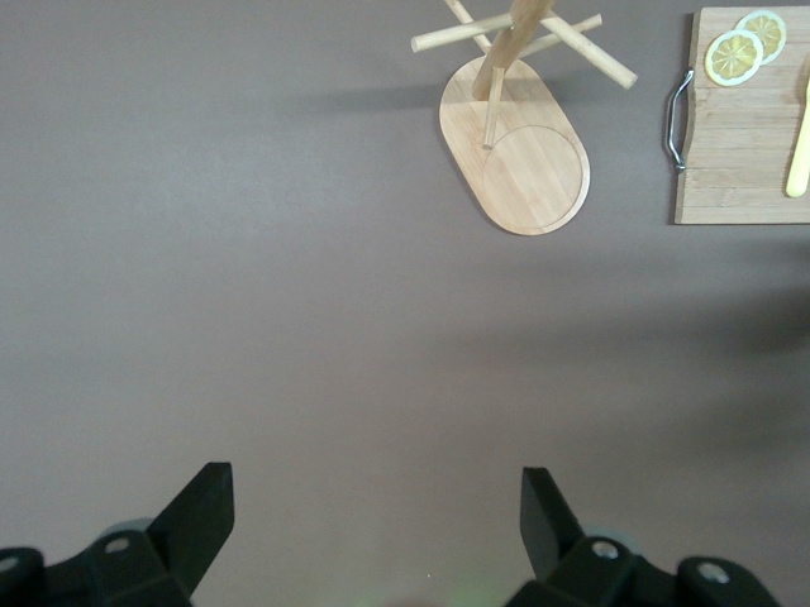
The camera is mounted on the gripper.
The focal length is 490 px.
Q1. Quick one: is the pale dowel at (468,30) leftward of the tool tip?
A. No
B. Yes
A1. A

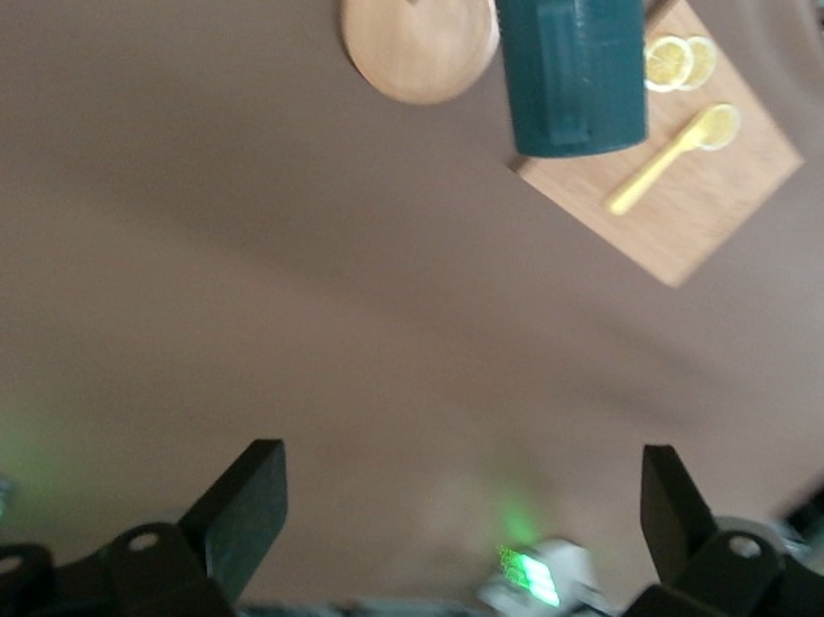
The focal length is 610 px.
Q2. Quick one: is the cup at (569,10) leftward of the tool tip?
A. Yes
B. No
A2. B

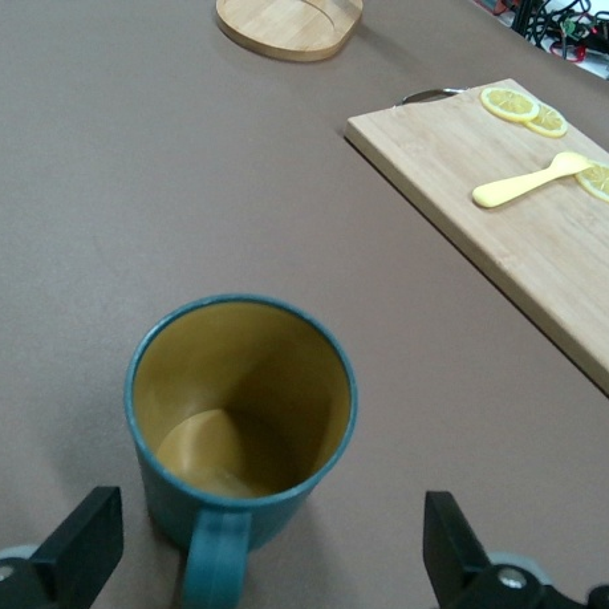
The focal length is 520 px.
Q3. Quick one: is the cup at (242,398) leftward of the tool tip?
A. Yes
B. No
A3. A

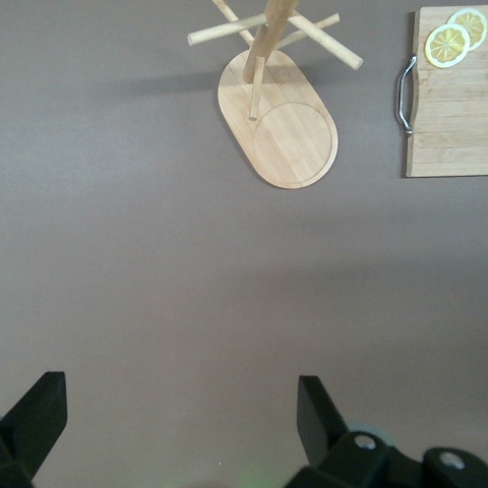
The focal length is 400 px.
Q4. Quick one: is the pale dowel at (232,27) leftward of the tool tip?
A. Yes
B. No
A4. B

